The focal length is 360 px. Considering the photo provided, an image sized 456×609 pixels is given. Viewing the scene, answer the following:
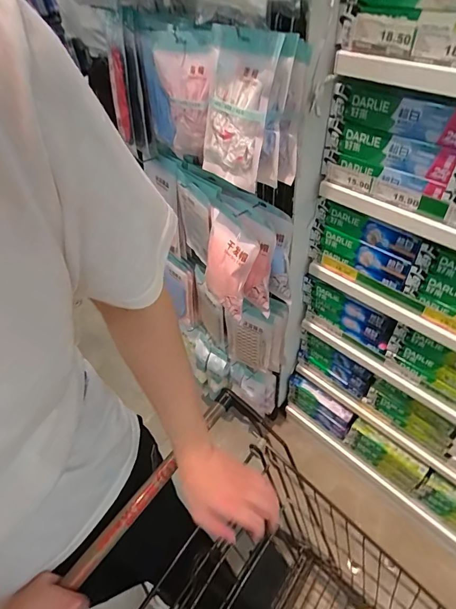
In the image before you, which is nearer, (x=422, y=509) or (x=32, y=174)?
(x=32, y=174)

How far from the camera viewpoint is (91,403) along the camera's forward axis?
0.53m

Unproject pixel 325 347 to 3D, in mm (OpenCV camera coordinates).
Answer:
(297, 132, 1117)

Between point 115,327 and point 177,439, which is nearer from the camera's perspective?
point 115,327

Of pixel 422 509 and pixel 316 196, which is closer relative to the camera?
pixel 316 196

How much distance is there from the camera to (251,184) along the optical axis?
0.56 m

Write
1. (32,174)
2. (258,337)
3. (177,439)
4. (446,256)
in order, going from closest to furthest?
(32,174)
(177,439)
(446,256)
(258,337)

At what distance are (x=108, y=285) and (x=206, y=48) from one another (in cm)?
44.6

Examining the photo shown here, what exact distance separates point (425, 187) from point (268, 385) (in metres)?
0.75

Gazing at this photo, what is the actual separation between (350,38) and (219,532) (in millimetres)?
760

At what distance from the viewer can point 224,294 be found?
2.509 ft

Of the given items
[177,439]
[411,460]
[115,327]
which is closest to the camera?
[115,327]

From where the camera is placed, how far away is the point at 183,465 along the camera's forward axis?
51.3cm

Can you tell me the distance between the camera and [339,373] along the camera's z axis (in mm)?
1124

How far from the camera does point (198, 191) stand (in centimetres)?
76.5

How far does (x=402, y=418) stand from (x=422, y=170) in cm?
70.6

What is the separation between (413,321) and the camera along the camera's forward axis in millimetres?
788

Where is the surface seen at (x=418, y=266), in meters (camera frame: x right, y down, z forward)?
(0.380, -0.076, 0.727)

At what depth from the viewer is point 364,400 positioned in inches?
43.81

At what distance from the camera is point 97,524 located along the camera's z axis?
1.816 feet

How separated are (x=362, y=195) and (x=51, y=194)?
620 mm

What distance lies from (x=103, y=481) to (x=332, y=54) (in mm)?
753

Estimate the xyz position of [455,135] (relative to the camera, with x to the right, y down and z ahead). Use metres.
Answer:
(0.350, -0.260, 0.562)
